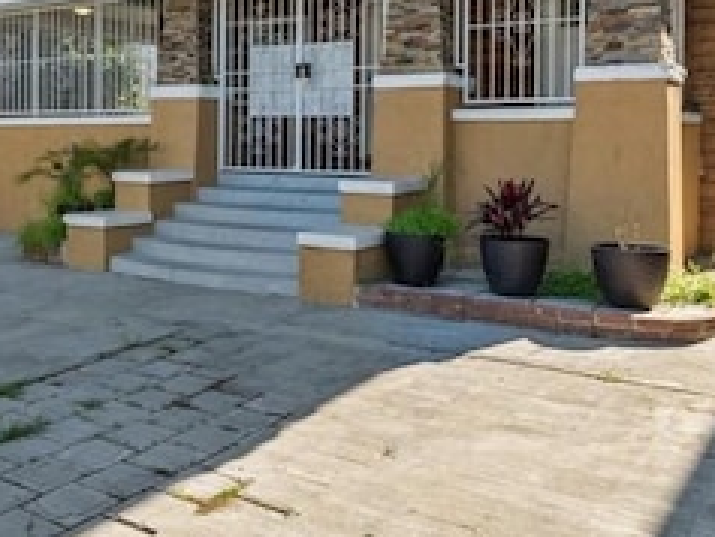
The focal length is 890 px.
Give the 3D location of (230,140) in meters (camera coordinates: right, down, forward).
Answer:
(-1.50, -1.50, 10.30)

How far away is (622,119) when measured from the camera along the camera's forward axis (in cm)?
770

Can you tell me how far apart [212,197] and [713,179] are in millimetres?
5139

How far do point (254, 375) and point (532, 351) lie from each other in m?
1.97

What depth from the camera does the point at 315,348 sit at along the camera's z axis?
248 inches

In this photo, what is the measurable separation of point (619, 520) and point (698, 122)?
6.75 metres

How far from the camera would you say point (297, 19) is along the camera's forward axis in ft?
31.5

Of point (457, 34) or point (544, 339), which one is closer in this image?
point (544, 339)

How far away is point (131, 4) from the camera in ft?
35.5

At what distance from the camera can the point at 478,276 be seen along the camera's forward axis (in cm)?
830

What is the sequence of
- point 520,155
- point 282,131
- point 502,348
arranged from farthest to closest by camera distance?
point 282,131, point 520,155, point 502,348

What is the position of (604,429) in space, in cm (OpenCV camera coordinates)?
(118, 77, 501)

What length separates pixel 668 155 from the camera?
25.1 feet

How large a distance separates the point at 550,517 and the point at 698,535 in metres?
0.51

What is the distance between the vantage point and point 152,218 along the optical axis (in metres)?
9.46

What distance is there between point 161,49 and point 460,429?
6.53 m

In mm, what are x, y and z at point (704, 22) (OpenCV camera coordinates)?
(3404, -2537, 9683)

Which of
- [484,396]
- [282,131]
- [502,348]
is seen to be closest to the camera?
[484,396]

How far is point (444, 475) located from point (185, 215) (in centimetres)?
593

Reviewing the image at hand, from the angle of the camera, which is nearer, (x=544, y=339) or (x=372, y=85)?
(x=544, y=339)

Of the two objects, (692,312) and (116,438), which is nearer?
(116,438)

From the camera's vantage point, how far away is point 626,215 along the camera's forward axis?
7.78m

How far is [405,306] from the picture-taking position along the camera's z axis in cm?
752
